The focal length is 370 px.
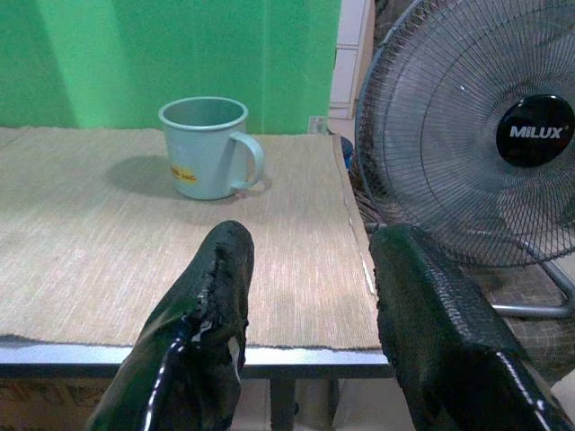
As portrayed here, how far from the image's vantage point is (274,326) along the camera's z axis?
9.29 inches

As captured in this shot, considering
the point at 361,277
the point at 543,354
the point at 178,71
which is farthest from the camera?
the point at 543,354

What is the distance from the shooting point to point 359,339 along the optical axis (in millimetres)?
231

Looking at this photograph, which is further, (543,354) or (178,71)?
(543,354)

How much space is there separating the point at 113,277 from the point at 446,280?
0.26 metres

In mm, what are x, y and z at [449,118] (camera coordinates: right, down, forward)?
(217, -122, 482)

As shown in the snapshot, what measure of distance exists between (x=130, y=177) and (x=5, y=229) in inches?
4.68

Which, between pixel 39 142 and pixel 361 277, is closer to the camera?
pixel 361 277

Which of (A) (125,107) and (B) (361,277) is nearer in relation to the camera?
(B) (361,277)

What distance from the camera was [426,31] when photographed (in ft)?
1.54

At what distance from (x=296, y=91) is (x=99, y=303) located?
33.1 centimetres

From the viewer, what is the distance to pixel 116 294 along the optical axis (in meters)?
0.25

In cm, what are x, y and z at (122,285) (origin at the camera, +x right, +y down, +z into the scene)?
(-11.8, 5.4, 26.0)

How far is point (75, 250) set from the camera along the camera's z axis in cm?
28.9

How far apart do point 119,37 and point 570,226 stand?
26.36 inches

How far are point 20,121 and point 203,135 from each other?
335 mm

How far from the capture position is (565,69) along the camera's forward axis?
444 millimetres

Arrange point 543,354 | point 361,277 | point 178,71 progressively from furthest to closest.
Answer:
point 543,354, point 178,71, point 361,277

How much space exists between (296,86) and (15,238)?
1.093ft

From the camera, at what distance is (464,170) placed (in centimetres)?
50.3

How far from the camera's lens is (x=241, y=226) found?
0.10 meters

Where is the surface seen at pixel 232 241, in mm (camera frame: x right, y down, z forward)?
(-13, 7, 86)

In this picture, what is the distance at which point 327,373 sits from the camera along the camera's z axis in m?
0.22
